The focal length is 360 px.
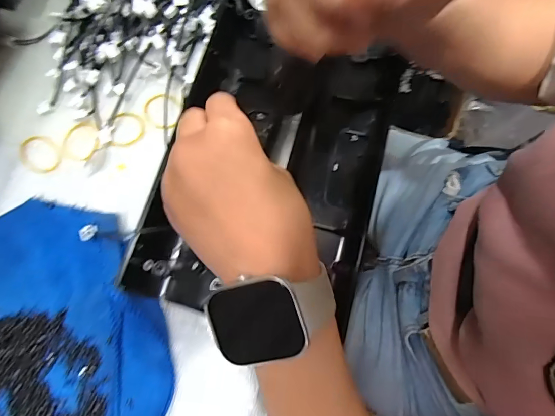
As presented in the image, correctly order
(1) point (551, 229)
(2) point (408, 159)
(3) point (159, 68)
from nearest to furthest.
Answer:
(1) point (551, 229)
(3) point (159, 68)
(2) point (408, 159)

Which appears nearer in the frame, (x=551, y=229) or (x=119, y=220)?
(x=551, y=229)

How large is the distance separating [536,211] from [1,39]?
41.9cm

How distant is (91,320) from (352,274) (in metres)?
0.179

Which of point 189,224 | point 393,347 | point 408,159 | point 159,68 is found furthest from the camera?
point 408,159

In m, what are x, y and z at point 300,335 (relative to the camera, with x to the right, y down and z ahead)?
(0.010, 0.057, 0.163)

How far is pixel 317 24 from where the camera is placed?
0.444 ft

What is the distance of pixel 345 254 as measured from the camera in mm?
258

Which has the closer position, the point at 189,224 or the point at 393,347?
the point at 189,224

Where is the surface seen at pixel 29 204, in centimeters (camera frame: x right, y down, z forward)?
(-17.5, -0.3, 24.9)

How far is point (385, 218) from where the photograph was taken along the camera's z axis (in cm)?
51.1

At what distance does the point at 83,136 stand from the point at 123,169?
0.041 m

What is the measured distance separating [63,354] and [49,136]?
0.523 ft

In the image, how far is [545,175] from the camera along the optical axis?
240mm

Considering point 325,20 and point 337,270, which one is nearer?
point 325,20

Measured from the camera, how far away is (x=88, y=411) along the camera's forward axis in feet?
0.731

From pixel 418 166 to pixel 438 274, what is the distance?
17.6 centimetres

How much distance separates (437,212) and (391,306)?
0.123m

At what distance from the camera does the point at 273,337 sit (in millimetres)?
169

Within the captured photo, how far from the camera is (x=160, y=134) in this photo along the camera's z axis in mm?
279

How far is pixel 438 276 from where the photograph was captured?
382mm

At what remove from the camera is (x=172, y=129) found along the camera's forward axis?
281 millimetres

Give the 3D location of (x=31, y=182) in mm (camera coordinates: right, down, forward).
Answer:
(-178, -19, 257)
